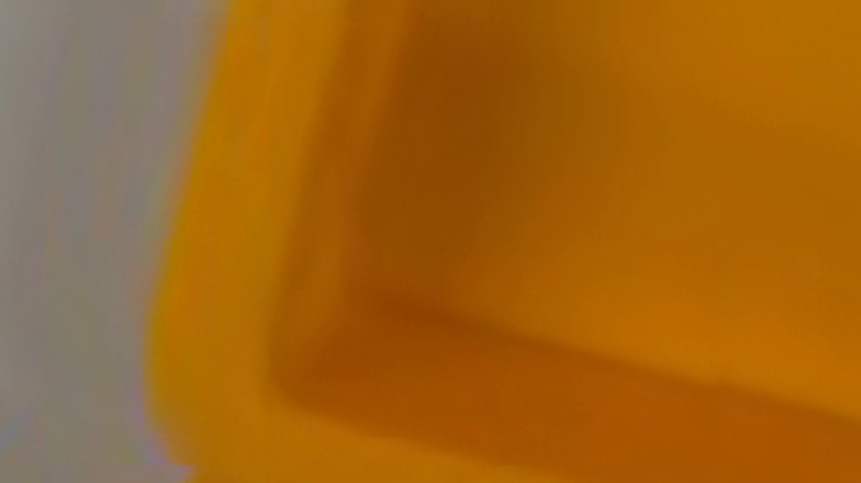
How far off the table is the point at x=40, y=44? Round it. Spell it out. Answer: Zero centimetres
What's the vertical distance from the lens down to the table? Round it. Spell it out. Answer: Twenty-four centimetres
